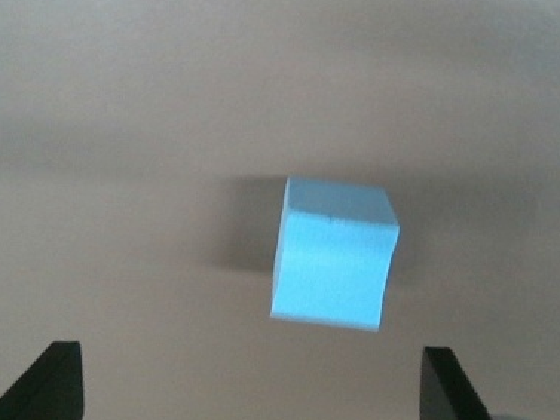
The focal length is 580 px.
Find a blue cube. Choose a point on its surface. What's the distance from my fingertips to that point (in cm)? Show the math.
Where the fingertips would meet: pixel (252, 379), depth ~ 16.4 cm
Blue cube: pixel (330, 251), depth ~ 29.6 cm
Forward = object depth - fingertip depth = 29.6 - 16.4 = 13.2 cm
Right of the fingertips ~ 3.2 cm
Down from the fingertips ~ -1.6 cm
Distance = sqrt(forward**2 + right**2 + down**2) = sqrt(13.2**2 + 3.2**2 + (-1.6)**2) = 13.7 cm
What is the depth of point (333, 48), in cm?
32.3
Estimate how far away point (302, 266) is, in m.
0.299
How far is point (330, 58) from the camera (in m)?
0.325
